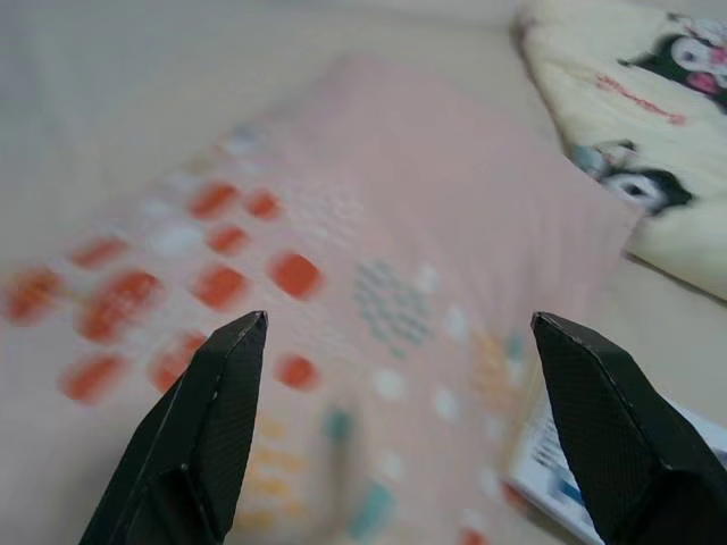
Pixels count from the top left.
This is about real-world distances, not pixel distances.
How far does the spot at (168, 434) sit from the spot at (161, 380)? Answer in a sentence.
I get 177 millimetres.
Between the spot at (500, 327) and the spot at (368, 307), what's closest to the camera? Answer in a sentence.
The spot at (368, 307) is nearer.
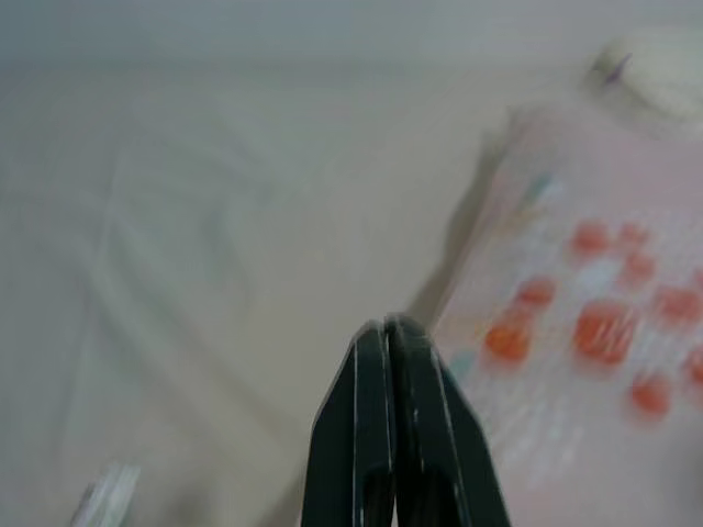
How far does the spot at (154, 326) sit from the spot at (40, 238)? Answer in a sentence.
I get 194 millimetres.
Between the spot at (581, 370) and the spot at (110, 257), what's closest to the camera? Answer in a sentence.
The spot at (581, 370) is nearer.
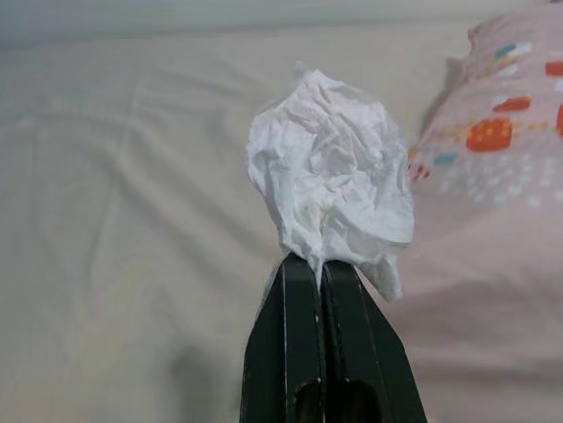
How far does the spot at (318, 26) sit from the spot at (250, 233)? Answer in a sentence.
I get 646 millimetres.
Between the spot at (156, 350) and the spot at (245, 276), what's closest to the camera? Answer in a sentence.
The spot at (156, 350) is nearer.
